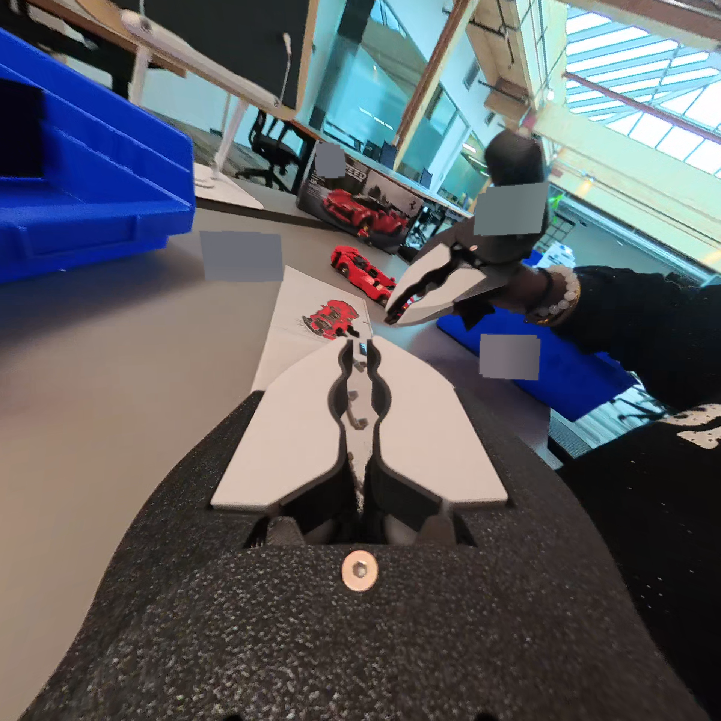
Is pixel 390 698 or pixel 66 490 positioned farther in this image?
pixel 66 490

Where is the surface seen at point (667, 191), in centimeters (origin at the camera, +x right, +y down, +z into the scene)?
(487.7, -268.5, 481.1)

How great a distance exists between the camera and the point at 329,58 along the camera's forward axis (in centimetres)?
463.2

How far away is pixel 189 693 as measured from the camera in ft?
0.126

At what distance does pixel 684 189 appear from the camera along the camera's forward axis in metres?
4.710

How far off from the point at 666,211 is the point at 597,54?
8.654ft

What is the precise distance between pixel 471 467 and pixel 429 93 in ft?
17.721

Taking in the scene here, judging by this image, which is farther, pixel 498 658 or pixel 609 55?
pixel 609 55

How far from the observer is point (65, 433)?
0.152m

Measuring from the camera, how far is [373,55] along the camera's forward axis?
460.7 centimetres

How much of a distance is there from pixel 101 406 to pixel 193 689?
0.181 metres

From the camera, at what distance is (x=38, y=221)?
0.174 m

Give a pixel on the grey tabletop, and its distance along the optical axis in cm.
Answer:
(97, 370), 18.4 cm

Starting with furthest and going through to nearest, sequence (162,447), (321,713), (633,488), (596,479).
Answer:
(596,479)
(633,488)
(162,447)
(321,713)

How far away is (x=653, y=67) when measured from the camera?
14.096 feet

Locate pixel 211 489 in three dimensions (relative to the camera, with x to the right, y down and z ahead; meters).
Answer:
(-0.033, 0.029, 0.067)

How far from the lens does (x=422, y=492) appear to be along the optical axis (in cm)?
6.6

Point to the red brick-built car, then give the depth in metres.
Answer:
[361,273], 0.482 metres

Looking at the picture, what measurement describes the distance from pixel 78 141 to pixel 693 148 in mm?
7569
